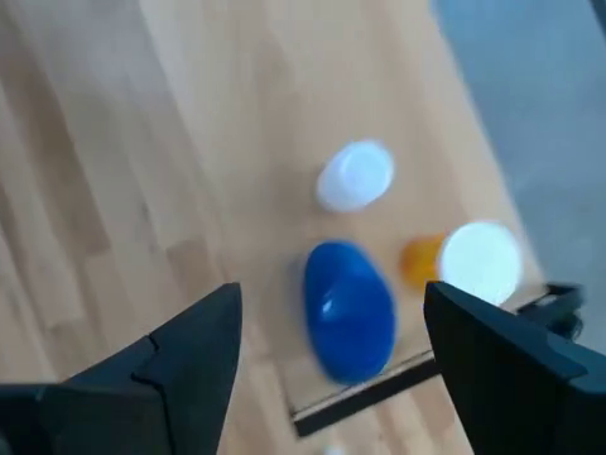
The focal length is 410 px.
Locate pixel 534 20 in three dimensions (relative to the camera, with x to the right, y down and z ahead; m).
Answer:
(0.840, -0.750, 1.478)

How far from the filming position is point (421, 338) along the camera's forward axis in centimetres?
27.6

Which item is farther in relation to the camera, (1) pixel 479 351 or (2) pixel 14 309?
(2) pixel 14 309

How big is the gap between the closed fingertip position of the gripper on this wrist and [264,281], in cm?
16.0

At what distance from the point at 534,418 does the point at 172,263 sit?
371 millimetres

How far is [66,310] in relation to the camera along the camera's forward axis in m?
0.380

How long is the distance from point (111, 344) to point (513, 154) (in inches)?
56.33

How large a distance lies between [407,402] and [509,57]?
4.716ft

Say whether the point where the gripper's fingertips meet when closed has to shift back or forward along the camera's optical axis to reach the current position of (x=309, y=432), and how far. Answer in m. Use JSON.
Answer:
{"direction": "forward", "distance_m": 0.120}

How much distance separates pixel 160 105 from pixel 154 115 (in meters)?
0.012

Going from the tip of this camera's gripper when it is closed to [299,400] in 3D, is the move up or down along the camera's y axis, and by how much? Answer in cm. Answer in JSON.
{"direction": "down", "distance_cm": 9.1}

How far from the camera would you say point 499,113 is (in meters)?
1.430

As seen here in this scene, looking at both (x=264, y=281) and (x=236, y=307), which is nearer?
(x=236, y=307)

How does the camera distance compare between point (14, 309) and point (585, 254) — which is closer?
point (14, 309)

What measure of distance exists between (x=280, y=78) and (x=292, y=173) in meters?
0.065

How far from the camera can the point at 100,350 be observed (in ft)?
1.254

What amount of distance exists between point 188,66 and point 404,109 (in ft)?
0.488

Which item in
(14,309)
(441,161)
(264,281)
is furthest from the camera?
(14,309)

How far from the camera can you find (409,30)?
29.1cm

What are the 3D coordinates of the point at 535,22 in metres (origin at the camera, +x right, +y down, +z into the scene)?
(0.845, -0.745, 1.479)

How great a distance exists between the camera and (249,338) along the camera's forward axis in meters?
0.405

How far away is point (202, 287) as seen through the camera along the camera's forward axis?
0.401m

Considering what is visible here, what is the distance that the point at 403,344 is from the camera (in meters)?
0.272

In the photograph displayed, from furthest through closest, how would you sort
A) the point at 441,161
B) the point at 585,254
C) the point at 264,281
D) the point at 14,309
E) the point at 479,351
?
1. the point at 585,254
2. the point at 14,309
3. the point at 441,161
4. the point at 264,281
5. the point at 479,351

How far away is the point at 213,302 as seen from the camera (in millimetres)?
90

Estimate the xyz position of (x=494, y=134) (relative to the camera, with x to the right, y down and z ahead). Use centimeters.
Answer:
(66.3, -32.2, 142.0)

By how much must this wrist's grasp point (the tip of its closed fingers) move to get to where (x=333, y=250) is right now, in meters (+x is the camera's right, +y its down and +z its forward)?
(0.005, -0.007, 0.091)
